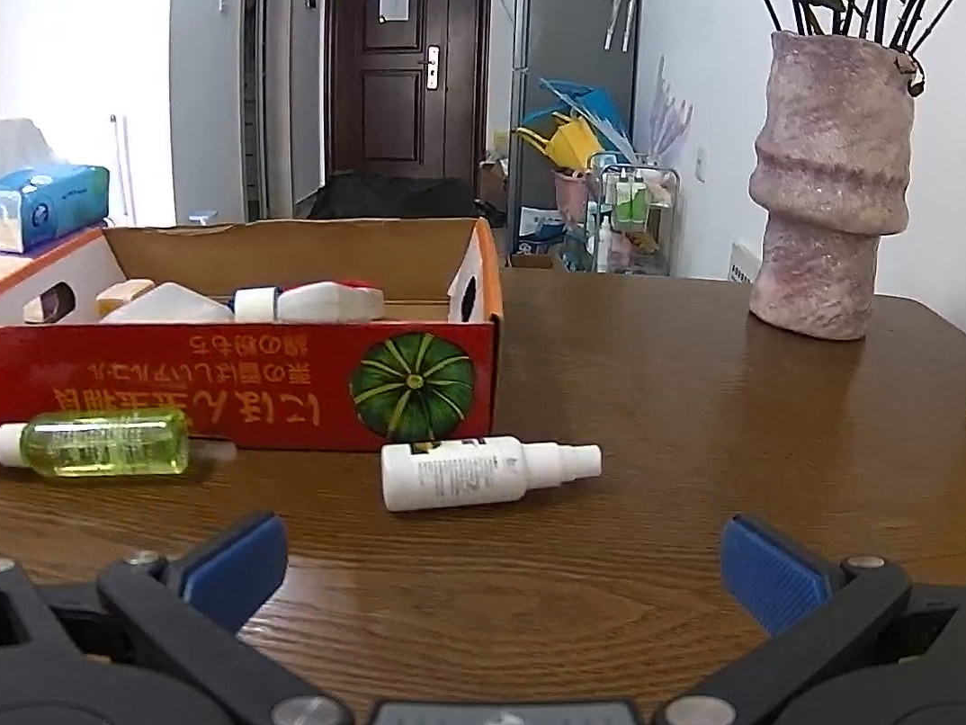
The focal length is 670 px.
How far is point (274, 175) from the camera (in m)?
3.79
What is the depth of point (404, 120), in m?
4.54
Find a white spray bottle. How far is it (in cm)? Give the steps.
Pixel: (478, 472)
Edges: (380, 479), (602, 463)
Apparent size = √((602 - 380)² + (479 - 463)²) = 223 px
True size ≈ 9.9 cm
Distance = focal length · true size / apparent size = 670 · 9.9 / 223 = 29.7 cm
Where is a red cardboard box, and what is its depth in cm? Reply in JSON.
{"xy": [217, 382], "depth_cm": 30.5}
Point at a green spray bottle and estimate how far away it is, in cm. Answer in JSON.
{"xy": [90, 445], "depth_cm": 27.5}
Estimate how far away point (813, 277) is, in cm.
49.2
